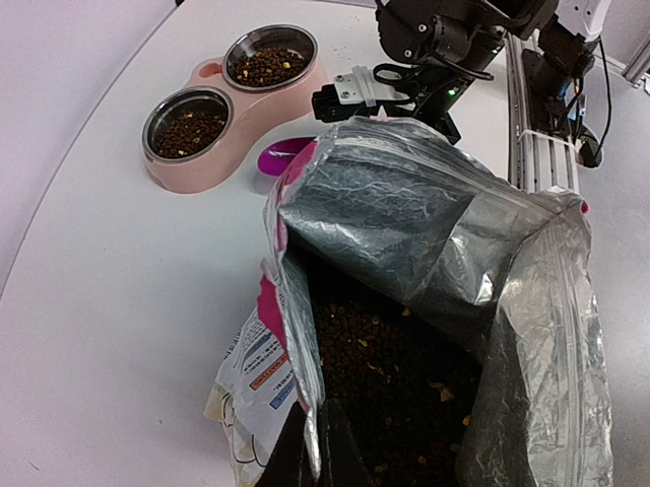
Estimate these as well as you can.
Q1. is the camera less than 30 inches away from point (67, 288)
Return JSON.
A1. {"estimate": true}

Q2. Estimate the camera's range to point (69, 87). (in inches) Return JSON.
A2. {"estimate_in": 18.7}

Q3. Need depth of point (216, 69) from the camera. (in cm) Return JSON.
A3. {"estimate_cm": 46.9}

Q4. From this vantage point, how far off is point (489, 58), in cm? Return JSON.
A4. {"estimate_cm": 24.7}

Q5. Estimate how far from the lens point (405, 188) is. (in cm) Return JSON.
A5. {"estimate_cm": 14.8}

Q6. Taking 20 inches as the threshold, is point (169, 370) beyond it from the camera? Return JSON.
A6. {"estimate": false}

